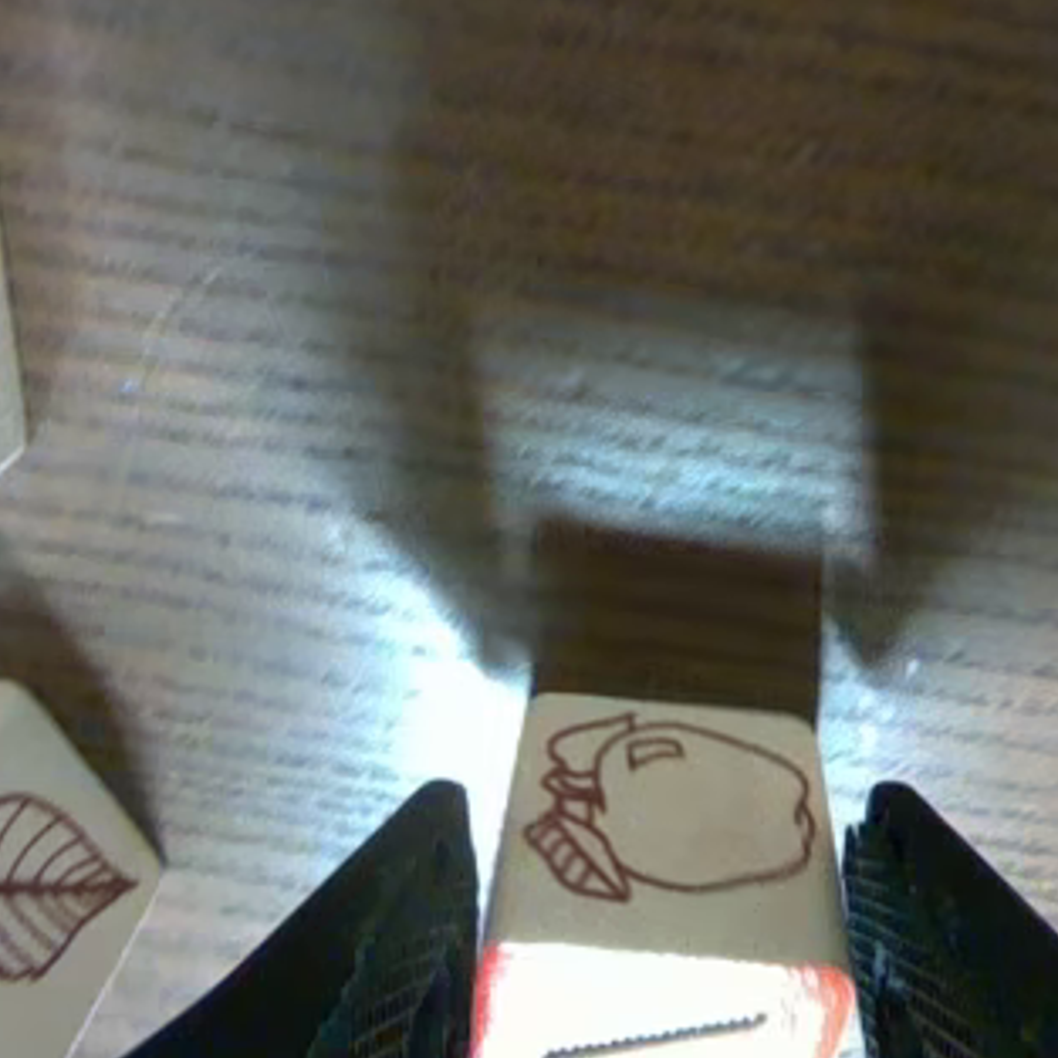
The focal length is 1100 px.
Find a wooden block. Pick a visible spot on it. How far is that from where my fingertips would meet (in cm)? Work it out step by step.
Where the fingertips would meet: pixel (643, 849), depth ≈ 9.5 cm
Wooden block: pixel (664, 951), depth ≈ 8.0 cm
Ahead = object depth - fingertip depth = 8.0 - 9.5 = -1.5 cm
Right of the fingertips ≈ 0.2 cm
Down from the fingertips ≈ 0.2 cm
Distance = √(ahead² + right² + down²) = √((-1.5)² + 0.2² + 0.2²) = 1.5 cm
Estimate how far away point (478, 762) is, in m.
0.111
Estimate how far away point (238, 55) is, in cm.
8.2
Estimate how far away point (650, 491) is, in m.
0.097
